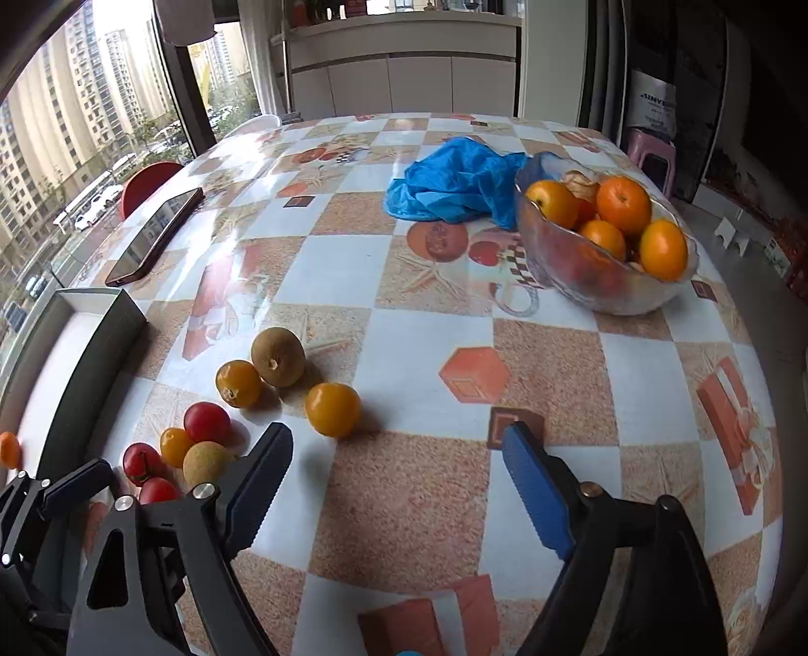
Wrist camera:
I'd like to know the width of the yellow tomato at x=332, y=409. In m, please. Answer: Probably around 0.023m.
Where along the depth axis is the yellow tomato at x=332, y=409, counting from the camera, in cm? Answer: Approximately 11.5cm.
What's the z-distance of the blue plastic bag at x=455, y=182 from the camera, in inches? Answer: The camera is 7.7in from the blue plastic bag at x=455, y=182.
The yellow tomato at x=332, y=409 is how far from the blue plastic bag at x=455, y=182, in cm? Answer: Straight line: 17.4cm.
